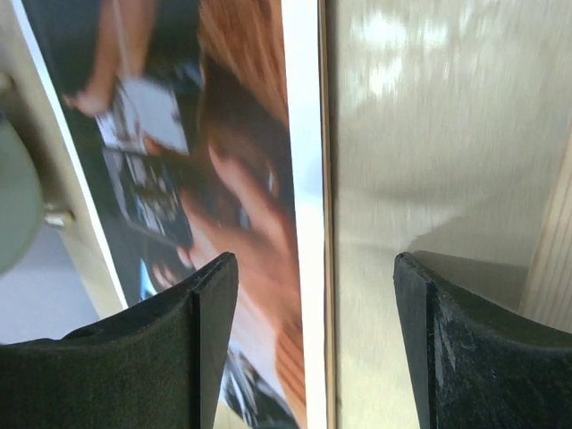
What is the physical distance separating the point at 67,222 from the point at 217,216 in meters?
0.317

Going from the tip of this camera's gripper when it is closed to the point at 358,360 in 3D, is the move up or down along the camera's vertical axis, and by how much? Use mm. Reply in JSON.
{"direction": "down", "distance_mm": 57}

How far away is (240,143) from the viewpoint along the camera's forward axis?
0.189m

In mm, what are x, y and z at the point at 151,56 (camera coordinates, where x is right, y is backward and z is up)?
(-71, -214, 84)

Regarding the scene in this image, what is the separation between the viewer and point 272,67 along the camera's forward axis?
0.156 m

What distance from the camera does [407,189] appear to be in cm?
13.4

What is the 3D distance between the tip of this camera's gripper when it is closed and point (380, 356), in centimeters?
6.8

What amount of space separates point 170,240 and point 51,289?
42.5 cm

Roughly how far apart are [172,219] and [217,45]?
0.459 ft

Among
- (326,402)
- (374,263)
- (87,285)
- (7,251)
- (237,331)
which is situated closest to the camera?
(374,263)

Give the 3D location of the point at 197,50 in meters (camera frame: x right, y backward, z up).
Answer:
(-0.040, -0.184, 0.076)

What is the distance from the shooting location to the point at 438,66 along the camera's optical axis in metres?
0.110

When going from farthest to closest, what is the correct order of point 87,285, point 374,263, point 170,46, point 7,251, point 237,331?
point 87,285, point 7,251, point 237,331, point 170,46, point 374,263

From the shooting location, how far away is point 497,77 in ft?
0.328

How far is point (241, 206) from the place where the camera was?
21.1cm

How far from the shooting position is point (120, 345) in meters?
0.065

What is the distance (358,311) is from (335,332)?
27 mm

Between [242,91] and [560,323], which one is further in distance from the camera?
[242,91]

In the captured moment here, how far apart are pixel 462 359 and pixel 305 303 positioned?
0.133 m

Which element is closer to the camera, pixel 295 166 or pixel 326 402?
pixel 295 166

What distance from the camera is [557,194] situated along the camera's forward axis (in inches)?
3.94

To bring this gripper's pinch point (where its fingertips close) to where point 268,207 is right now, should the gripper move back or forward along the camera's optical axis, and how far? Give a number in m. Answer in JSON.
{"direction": "forward", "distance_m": 0.045}

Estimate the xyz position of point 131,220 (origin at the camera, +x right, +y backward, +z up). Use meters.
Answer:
(-0.128, -0.335, -0.005)

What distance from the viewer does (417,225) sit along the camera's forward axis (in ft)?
0.449

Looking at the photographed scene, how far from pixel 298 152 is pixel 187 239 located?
0.140 metres

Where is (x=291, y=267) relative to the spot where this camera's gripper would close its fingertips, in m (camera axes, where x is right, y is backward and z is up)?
(-0.008, -0.053, -0.010)

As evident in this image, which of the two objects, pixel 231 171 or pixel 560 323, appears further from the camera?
pixel 231 171
